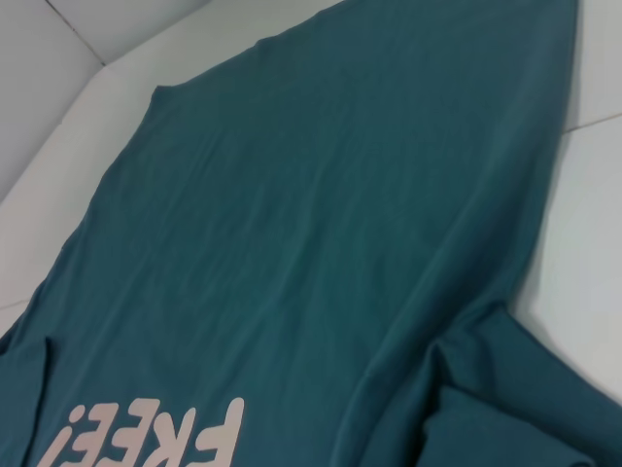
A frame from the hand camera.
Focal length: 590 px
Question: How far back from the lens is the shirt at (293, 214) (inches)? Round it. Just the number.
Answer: 17

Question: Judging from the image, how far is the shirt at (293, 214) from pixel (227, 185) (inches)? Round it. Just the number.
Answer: 5

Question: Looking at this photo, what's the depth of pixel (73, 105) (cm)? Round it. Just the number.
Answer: 112

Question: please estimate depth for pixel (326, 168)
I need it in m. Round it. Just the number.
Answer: 0.45

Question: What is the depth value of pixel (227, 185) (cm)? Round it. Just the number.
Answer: 52

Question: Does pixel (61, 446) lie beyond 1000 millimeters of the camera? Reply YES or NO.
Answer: NO

